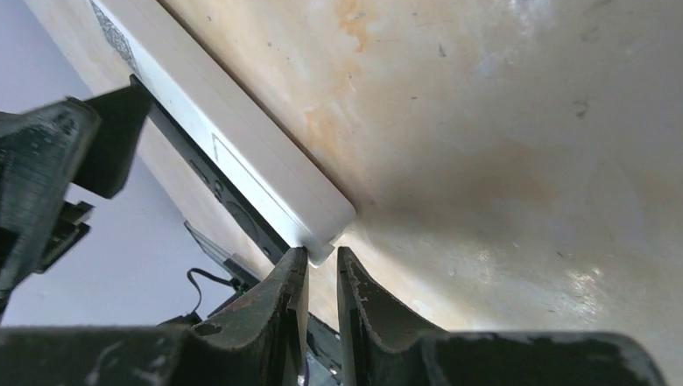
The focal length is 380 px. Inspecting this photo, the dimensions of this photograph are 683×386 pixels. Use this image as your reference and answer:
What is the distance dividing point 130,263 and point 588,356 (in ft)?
2.404

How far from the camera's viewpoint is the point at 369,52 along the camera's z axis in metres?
0.089

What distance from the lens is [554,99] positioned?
64mm

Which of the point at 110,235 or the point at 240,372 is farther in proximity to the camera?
the point at 110,235

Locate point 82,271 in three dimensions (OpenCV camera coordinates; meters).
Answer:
(-0.425, 0.129, 0.601)

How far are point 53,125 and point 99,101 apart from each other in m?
0.072

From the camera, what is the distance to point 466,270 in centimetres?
11.4

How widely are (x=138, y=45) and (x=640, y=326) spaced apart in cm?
17.5

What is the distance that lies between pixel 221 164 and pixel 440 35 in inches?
4.49

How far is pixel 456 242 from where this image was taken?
0.109m

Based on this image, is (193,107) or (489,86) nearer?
(489,86)

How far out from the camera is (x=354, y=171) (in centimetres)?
12.7

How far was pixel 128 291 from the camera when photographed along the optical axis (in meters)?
0.646

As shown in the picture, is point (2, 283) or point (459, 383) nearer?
point (459, 383)

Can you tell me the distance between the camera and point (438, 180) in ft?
0.323

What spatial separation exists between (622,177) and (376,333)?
49 millimetres

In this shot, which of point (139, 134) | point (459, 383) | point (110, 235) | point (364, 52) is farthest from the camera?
point (110, 235)

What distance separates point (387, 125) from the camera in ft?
0.328

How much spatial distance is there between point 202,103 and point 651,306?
0.140 m

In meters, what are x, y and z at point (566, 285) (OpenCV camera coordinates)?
(0.052, 0.021, 0.087)

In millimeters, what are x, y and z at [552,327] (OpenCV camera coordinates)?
(56, 36, 100)

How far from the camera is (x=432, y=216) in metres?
0.110

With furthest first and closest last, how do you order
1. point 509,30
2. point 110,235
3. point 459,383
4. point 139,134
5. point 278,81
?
point 110,235
point 139,134
point 278,81
point 509,30
point 459,383
